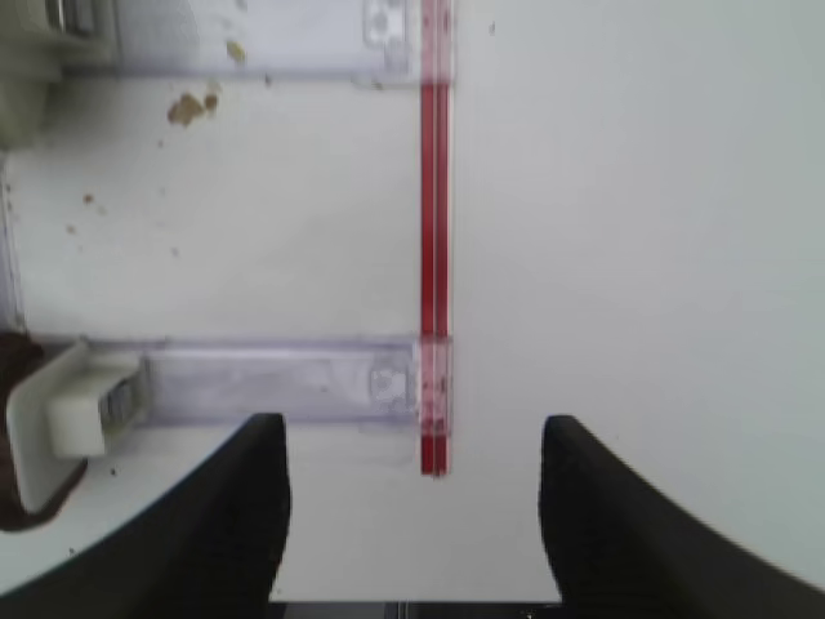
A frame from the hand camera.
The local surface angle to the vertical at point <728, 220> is 90 deg.
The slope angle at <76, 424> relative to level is 12 deg.
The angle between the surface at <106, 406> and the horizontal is 88 deg.
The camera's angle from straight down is 13 deg.
